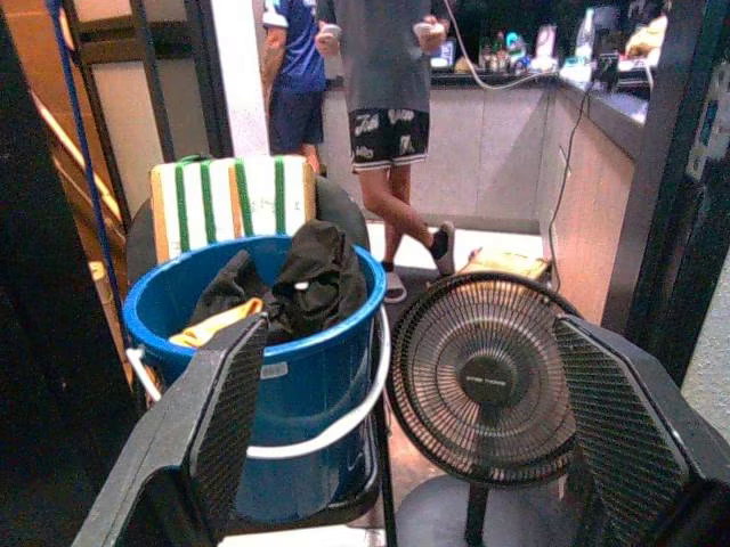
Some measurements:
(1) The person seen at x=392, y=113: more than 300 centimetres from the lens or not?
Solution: No.
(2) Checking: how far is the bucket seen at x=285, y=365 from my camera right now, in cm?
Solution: 43.2 centimetres.
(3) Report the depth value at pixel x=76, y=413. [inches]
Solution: 26.0 inches.
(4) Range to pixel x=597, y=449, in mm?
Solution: 91 millimetres.
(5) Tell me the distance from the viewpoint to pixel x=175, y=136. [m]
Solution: 1.146 metres.
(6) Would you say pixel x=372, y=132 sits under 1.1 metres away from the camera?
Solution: No.
